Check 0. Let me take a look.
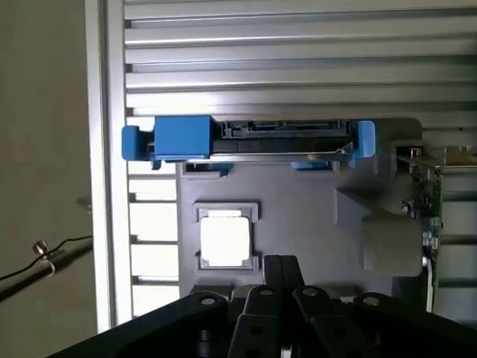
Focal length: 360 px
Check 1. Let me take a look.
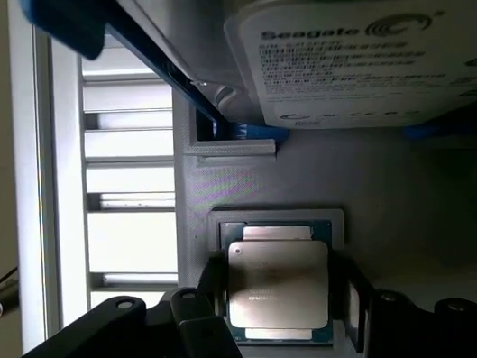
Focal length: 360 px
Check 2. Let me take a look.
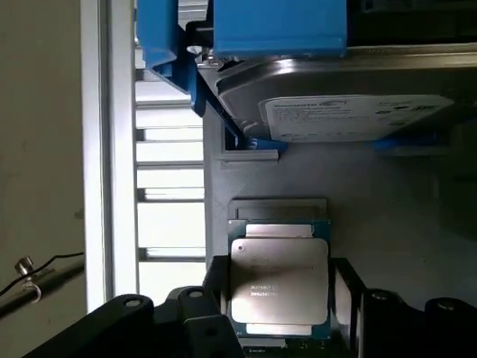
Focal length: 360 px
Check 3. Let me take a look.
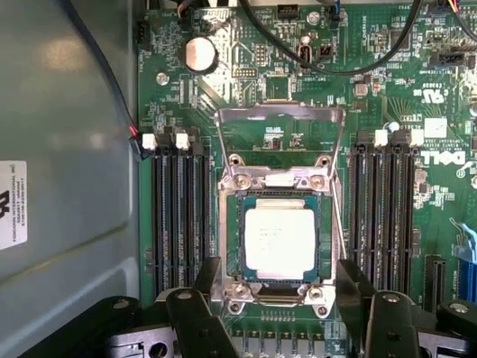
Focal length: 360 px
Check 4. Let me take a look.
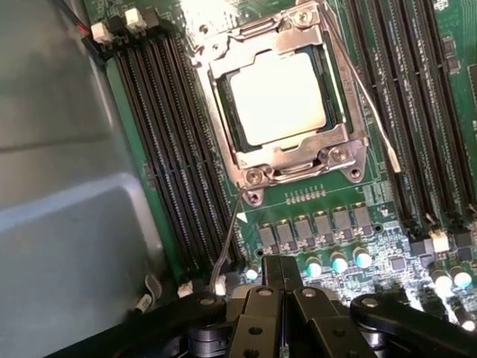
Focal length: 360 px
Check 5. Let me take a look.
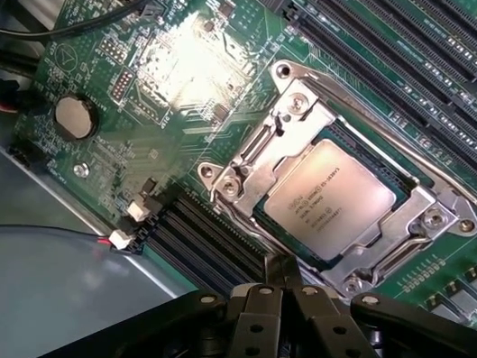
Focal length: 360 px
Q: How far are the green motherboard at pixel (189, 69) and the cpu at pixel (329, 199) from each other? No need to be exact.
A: about 8 cm
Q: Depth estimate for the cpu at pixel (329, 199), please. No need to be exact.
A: about 14 cm
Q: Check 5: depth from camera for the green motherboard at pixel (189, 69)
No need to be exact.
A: about 15 cm
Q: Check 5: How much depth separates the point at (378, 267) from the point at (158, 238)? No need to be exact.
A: about 3 cm
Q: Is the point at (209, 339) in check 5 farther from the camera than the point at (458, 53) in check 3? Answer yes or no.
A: no
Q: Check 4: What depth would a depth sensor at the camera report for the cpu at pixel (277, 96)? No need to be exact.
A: about 18 cm
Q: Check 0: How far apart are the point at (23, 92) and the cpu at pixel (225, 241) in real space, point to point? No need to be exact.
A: about 126 cm
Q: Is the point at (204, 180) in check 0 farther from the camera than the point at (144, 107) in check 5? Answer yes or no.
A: yes
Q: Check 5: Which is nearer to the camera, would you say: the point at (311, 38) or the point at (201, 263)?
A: the point at (311, 38)
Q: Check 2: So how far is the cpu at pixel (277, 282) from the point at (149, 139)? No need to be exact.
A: about 14 cm
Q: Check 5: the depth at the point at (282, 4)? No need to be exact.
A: about 11 cm
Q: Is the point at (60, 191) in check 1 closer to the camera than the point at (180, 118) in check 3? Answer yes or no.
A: yes
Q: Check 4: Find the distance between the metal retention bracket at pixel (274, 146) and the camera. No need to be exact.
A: about 18 cm
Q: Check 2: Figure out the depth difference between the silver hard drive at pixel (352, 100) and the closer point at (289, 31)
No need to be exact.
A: about 4 cm
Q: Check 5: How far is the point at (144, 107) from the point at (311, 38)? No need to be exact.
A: about 8 cm
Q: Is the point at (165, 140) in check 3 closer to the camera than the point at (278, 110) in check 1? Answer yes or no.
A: no
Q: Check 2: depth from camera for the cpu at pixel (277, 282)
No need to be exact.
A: about 14 cm
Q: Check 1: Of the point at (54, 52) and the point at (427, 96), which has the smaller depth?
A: the point at (427, 96)
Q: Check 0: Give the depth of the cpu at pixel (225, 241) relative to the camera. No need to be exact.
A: about 31 cm
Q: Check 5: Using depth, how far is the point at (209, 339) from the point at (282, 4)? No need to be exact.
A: about 11 cm
